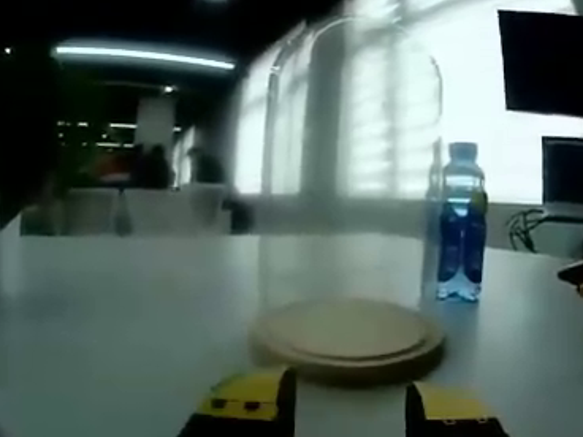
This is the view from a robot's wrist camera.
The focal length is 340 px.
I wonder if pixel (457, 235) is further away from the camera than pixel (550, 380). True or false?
True.
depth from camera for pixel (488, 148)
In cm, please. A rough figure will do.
141 cm.
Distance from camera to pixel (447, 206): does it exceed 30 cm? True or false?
True.
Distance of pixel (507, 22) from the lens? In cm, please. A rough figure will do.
85 cm.
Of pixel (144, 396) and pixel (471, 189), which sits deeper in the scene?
Pixel (471, 189).
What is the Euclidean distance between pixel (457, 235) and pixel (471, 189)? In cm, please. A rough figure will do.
6 cm.
